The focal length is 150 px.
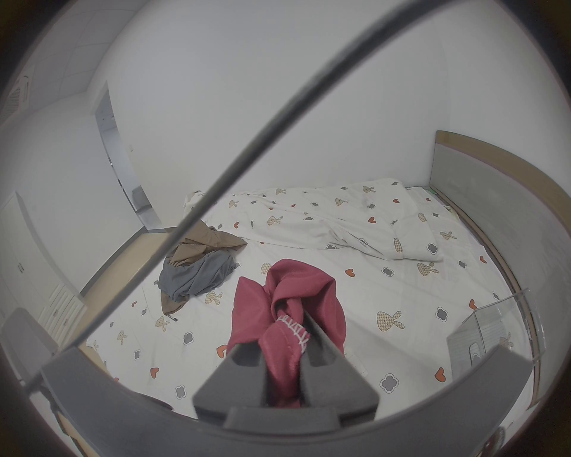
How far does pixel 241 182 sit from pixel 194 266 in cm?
82.0

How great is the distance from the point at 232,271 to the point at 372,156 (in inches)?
42.30

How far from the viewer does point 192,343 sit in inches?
15.46

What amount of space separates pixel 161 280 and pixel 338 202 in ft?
3.29

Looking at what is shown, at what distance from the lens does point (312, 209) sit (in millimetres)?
829

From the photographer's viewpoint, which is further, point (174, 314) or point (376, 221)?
point (376, 221)

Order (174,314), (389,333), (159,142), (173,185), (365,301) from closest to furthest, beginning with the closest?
1. (389,333)
2. (365,301)
3. (174,314)
4. (159,142)
5. (173,185)

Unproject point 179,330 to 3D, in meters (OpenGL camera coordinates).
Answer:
(-0.389, -0.372, -0.433)

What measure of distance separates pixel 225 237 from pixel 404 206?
0.90m

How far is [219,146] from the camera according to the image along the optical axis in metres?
1.05

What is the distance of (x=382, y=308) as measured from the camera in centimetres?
38.2

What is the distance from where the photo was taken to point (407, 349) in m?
0.27

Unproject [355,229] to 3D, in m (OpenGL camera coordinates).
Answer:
(0.294, -0.004, -0.607)

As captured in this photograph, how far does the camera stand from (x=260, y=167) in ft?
3.58

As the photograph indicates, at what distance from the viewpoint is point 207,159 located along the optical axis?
113.0cm

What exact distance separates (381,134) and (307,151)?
0.50 m

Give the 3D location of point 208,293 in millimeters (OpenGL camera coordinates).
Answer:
(-313, -264, -564)

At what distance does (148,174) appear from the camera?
1352mm

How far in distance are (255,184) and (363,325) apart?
1.13m

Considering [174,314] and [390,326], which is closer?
[390,326]

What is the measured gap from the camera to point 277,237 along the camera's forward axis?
0.75 m

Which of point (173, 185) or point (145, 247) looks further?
point (145, 247)

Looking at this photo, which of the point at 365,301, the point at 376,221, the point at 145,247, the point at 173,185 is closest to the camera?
the point at 365,301
